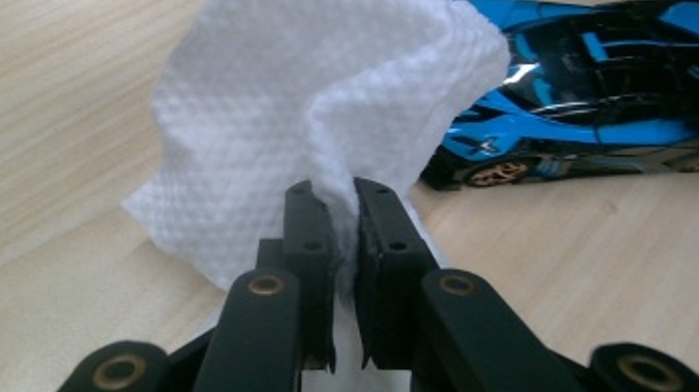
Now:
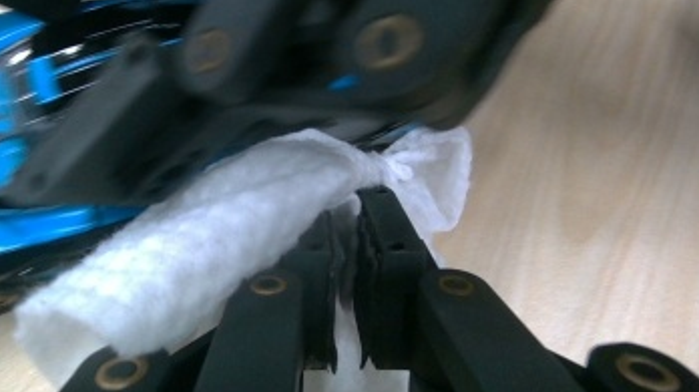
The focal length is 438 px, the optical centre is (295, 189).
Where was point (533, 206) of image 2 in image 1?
out of view
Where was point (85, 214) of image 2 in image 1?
[590, 134]
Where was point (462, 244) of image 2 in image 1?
out of view
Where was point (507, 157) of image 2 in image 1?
out of view
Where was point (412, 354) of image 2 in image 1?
on the gripper
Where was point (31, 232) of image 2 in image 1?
[570, 135]
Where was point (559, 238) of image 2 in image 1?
out of view
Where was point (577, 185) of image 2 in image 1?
out of view
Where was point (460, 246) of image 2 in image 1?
out of view
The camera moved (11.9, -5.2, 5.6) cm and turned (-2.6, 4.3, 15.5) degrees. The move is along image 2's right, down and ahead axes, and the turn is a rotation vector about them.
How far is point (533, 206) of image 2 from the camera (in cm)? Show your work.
Match in image 1: out of view, so can't triangulate
Depth by eye ≈ 12.8 cm
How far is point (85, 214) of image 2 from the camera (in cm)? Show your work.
Match in image 1: (590, 134)
Lens distortion: small
With the camera's turn undone = (590, 134) rotated by (2.6, -4.3, -15.5) degrees = (521, 47)
Parallax in x = 521 − 85 = 436 px
Pixels from centre = 521 − 295 = 226 px
Depth = (focal length × move right − pixels from centre × move ahead) / parallax = (438 × 11.9 − 226 × 5.6) / 436 = (5212.2 − 1265.6) / 436 = 3946.6 / 436 = 9.1 cm
